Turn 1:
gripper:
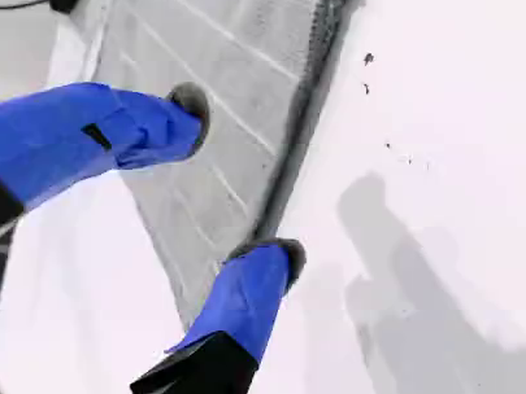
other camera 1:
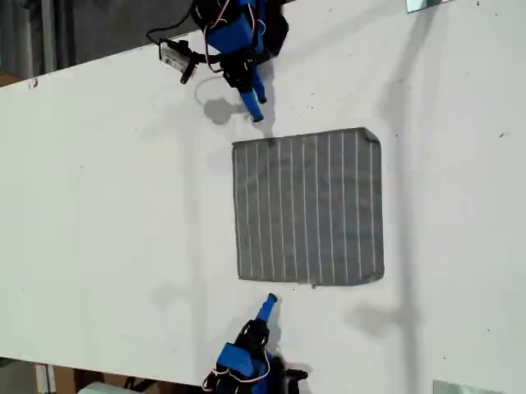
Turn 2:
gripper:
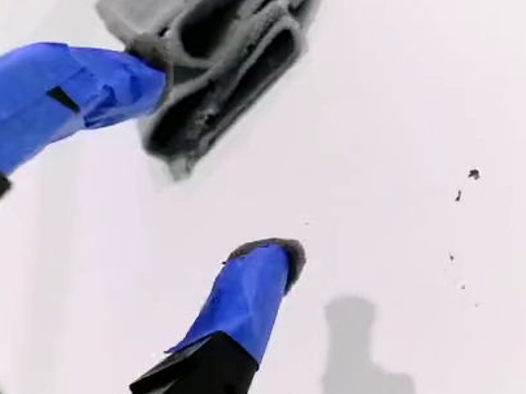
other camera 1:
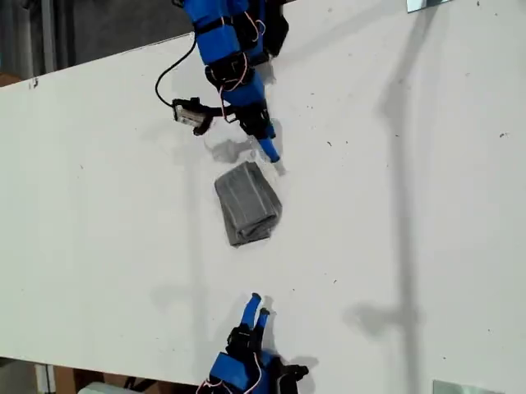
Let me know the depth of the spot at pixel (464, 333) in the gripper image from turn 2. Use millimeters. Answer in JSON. {"result_mm": 143}
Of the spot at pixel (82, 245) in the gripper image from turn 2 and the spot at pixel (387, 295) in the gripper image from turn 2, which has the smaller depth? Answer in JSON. {"result": "spot at pixel (387, 295) in the gripper image from turn 2"}
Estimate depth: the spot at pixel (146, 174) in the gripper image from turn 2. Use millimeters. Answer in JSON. {"result_mm": 242}
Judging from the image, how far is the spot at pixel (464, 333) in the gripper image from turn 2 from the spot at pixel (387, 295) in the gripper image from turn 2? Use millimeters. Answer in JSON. {"result_mm": 25}
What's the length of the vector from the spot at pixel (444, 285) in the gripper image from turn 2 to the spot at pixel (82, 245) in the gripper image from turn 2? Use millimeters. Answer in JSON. {"result_mm": 156}
